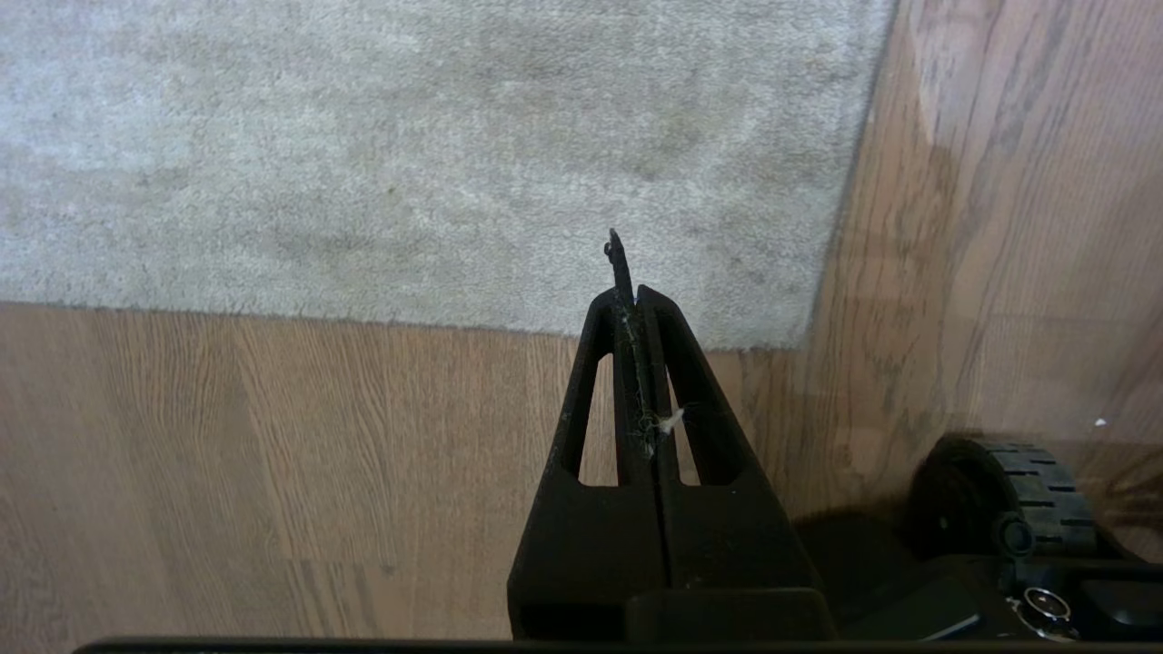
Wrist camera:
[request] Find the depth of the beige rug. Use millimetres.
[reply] 431
